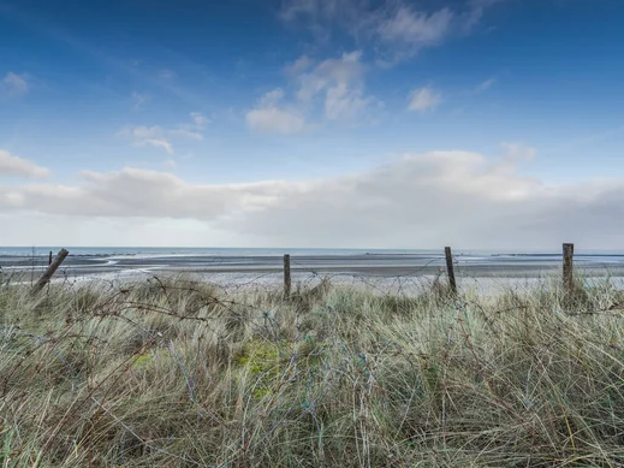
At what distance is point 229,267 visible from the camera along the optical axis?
27.5m

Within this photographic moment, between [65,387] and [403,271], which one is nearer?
[65,387]

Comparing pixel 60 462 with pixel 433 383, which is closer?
pixel 60 462

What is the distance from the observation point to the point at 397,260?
44761 millimetres

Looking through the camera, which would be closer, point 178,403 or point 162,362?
point 178,403

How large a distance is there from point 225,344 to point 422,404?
2.86 m

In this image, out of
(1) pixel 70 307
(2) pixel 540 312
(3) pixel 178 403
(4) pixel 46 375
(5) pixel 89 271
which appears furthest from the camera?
(5) pixel 89 271

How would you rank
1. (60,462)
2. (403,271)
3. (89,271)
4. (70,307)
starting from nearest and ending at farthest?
(60,462), (70,307), (89,271), (403,271)

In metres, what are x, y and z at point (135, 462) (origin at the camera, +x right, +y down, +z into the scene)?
(-1.00, 1.29, 2.09)

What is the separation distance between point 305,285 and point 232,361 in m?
6.58

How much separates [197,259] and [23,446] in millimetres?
46046

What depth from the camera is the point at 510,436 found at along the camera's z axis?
2056 mm

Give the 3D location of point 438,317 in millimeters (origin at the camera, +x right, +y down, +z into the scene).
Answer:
(1518, 1005, 4443)

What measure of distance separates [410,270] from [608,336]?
80.9ft

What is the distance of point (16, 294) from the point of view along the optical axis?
5.87 m

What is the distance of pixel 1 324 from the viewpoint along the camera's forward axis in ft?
14.5

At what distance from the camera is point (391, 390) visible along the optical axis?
311 centimetres

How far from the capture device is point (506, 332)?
368 centimetres

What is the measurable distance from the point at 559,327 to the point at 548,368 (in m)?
0.46

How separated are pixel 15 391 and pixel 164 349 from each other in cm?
170

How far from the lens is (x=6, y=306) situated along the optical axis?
16.9 ft

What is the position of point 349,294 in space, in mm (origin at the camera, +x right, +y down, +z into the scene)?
(886, 1442, 8792)

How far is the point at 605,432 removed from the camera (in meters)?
2.11
